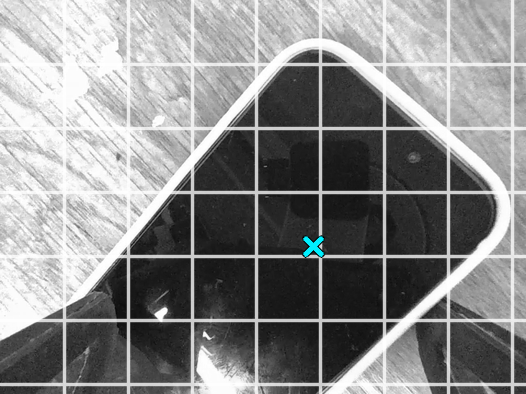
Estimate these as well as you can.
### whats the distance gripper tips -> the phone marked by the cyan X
The phone marked by the cyan X is 1.0 inches away.

